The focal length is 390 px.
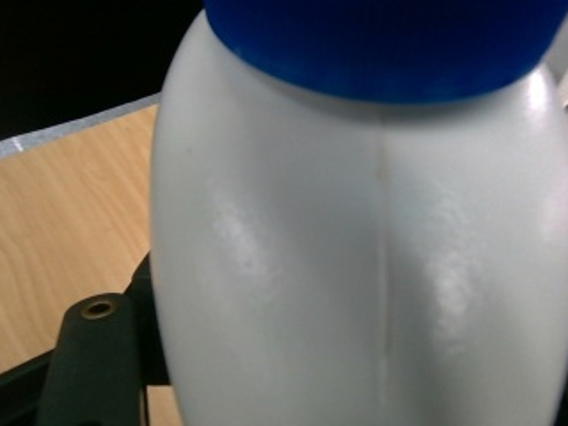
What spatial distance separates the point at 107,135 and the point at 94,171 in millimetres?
69

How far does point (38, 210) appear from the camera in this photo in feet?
1.368

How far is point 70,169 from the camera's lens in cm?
46.1

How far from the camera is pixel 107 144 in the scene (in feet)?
1.620

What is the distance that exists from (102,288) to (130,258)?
0.039 metres

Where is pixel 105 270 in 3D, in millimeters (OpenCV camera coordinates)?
(-173, 56, 372)

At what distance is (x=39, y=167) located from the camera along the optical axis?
46.0cm

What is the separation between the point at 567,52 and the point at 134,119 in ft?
4.718

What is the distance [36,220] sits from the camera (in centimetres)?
40.7

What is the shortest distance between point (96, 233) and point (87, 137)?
0.167 meters

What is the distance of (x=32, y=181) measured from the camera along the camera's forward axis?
1.456ft

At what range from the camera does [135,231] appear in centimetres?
40.5

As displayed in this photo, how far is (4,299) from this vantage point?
1.143 ft

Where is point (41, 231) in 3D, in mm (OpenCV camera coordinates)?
(-253, 19, 399)
